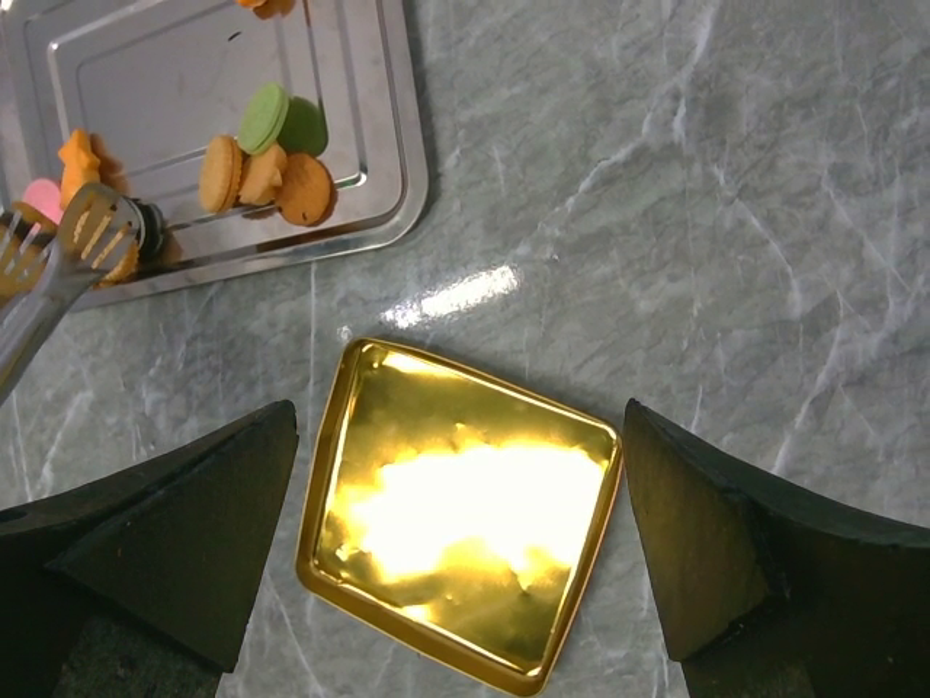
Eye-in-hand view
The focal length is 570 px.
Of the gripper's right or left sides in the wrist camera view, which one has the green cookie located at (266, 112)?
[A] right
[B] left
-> B
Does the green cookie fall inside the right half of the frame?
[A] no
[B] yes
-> A
